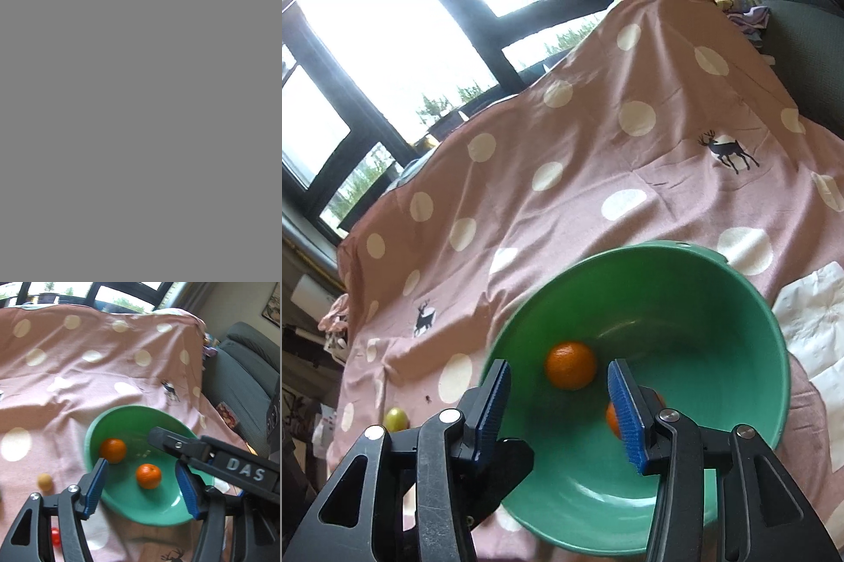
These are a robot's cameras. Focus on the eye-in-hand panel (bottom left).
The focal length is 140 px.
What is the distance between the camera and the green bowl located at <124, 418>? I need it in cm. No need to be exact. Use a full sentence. The estimated depth of the green bowl located at <124, 418> from the camera is 25 cm.
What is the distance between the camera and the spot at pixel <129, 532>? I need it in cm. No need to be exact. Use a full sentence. The estimated depth of the spot at pixel <129, 532> from the camera is 16 cm.
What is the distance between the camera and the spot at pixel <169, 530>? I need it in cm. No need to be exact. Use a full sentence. The estimated depth of the spot at pixel <169, 530> from the camera is 18 cm.
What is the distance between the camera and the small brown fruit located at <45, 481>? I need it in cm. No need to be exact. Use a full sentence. The estimated depth of the small brown fruit located at <45, 481> from the camera is 15 cm.
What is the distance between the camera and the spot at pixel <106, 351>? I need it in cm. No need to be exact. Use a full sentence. The estimated depth of the spot at pixel <106, 351> from the camera is 47 cm.
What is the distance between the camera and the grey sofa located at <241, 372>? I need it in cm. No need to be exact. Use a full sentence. The estimated depth of the grey sofa located at <241, 372> from the camera is 62 cm.
